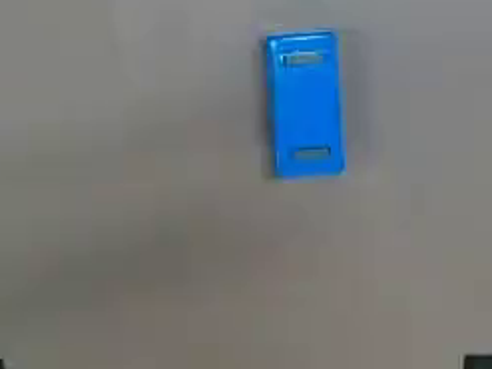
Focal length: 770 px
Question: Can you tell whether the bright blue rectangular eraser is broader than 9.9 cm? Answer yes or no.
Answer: no

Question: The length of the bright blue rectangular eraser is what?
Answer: about 10.6 cm

